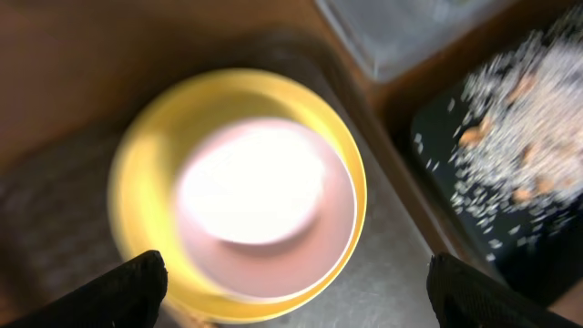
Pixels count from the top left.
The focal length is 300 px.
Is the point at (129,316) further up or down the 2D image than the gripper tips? The point at (129,316) is further down in the 2D image.
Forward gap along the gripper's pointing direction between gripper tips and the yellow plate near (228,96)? About 169 mm along the axis.
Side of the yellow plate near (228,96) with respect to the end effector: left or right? Looks like left.
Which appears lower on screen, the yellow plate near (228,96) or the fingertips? In the image, the fingertips appear lower than the yellow plate near (228,96).
